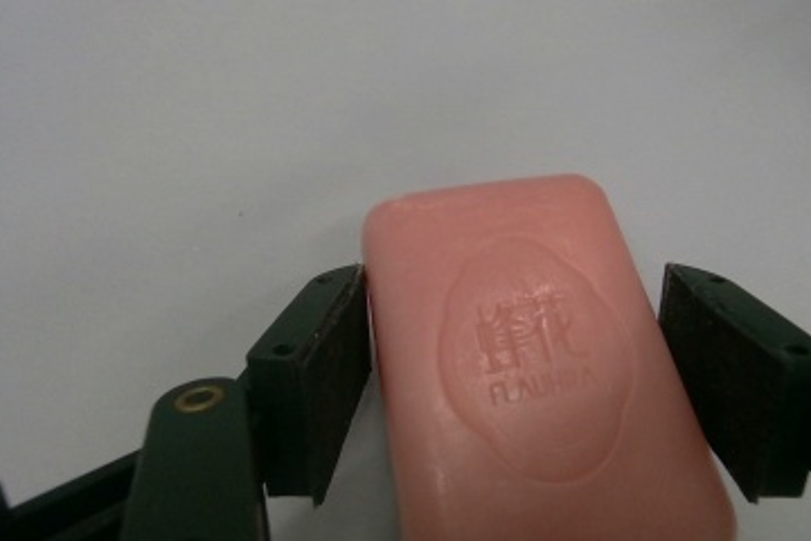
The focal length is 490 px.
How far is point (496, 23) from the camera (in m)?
0.16
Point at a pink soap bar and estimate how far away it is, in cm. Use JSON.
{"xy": [550, 445], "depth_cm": 7.5}
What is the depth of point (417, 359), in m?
0.08
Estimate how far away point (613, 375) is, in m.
0.07
